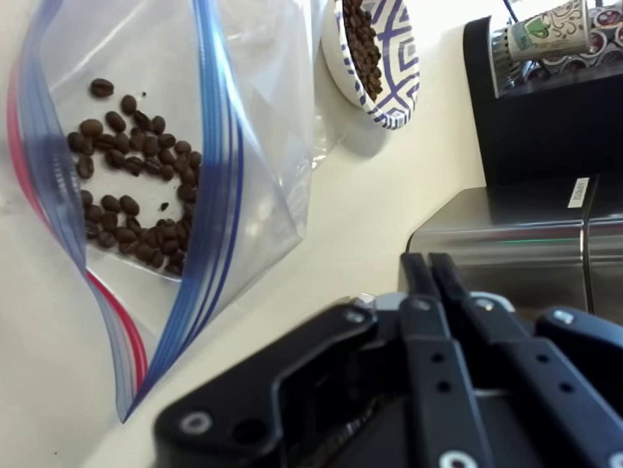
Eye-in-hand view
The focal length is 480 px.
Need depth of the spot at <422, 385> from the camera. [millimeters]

87

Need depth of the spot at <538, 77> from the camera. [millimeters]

809

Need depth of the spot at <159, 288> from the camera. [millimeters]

248

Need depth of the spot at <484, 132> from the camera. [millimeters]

718

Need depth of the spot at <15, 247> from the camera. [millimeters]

199

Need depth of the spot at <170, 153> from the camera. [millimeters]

259

